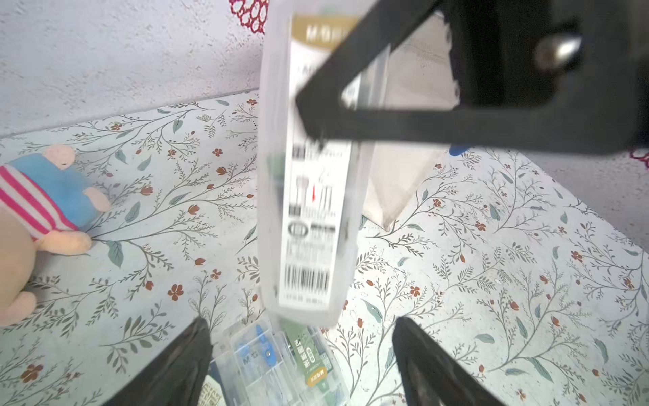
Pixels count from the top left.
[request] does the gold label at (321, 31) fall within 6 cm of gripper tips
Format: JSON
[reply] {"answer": false}
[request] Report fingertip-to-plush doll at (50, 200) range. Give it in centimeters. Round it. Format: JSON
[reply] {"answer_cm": 30}
